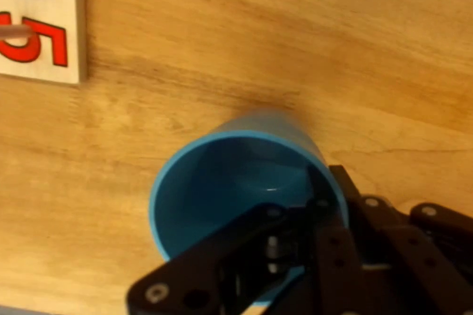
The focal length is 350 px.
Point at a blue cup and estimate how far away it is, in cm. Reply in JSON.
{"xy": [239, 169], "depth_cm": 22.3}
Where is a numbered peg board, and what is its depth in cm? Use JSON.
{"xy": [43, 5], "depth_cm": 18.7}
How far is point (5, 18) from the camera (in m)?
0.189
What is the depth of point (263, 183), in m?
0.229
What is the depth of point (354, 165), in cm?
23.8
